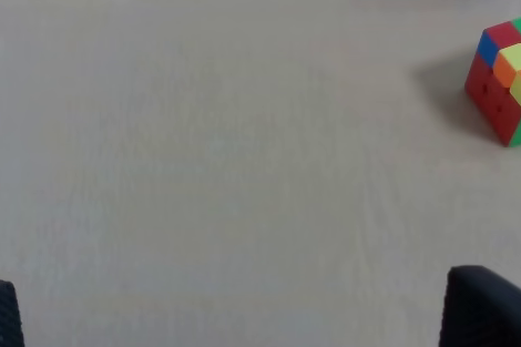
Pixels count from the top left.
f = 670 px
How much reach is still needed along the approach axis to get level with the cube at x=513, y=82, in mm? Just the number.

288

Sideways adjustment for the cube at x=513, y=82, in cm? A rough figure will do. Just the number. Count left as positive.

-18

